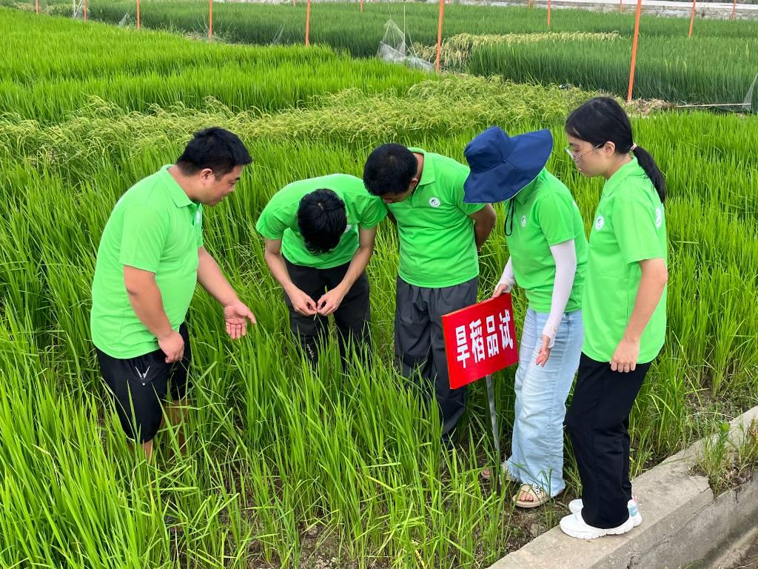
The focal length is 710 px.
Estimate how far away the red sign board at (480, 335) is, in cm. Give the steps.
Edges: (510, 294), (451, 388)
True size ≈ 36.8 cm
Apparent size = sqrt((510 - 451)^2 + (388 - 294)^2) = 111 px
Distance = focal length * true size / apparent size = 710 * 36.8 / 111 = 235.4 cm
